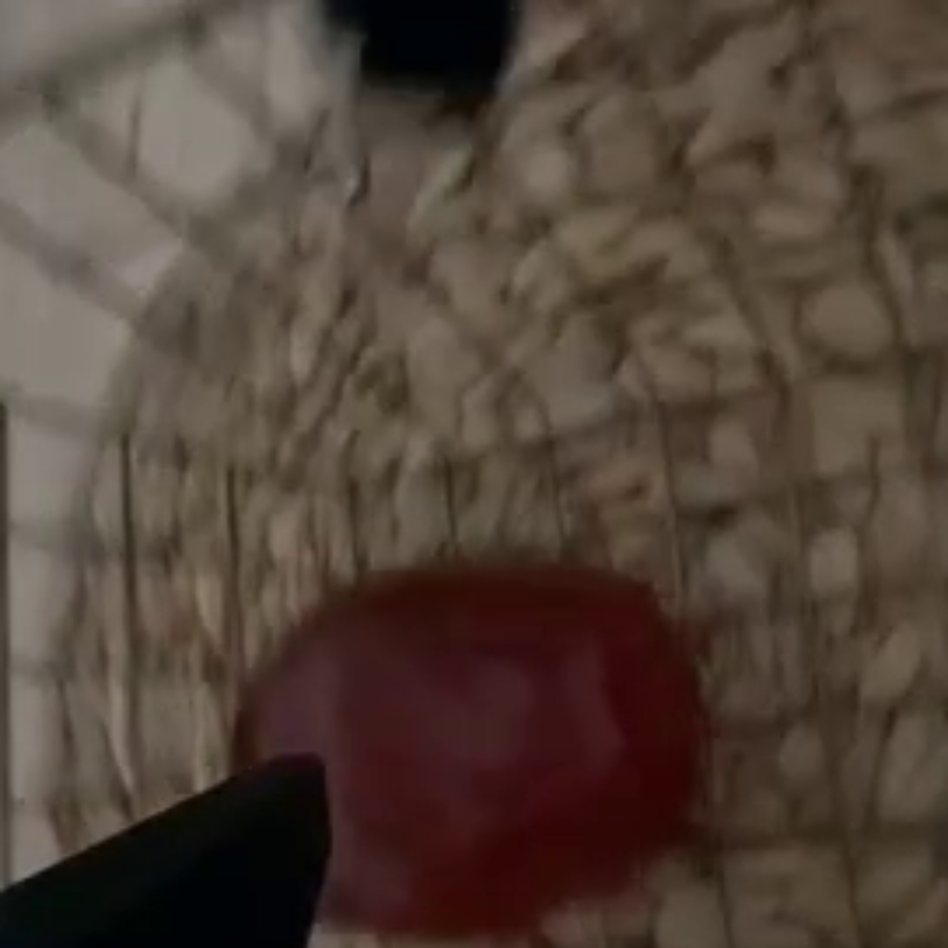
Query: To slide the basket at (925, 313) away from the centre of the photo, which side of it should I push, left or right?
Result: left
Query: Which half of the photo, left or right, would you crop off to keep the part of the basket at (925, 313)?
Result: left
